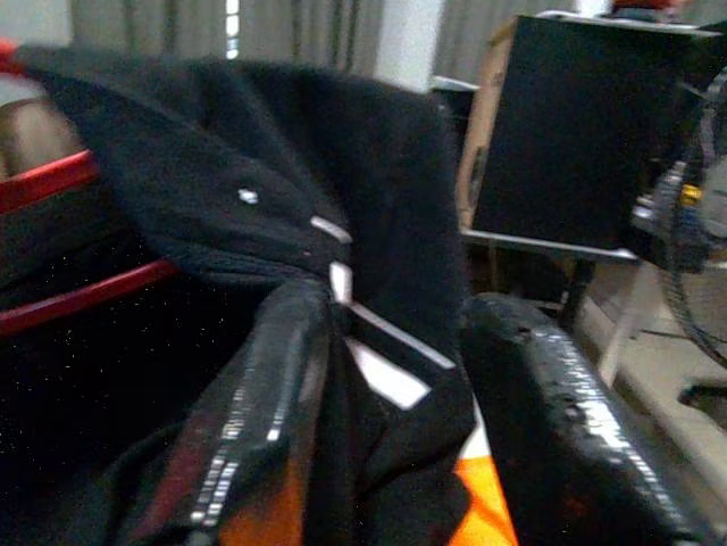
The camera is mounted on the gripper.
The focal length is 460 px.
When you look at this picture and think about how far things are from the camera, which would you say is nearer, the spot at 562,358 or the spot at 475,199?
spot at 562,358
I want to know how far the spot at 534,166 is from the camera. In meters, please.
0.817
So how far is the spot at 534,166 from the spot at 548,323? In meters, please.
0.813
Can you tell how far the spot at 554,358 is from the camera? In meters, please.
0.067
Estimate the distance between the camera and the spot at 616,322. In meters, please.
0.912
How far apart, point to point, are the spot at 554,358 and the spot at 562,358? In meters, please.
0.001
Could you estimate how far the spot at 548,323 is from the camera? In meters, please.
0.076
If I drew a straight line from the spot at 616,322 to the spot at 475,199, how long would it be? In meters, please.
0.387
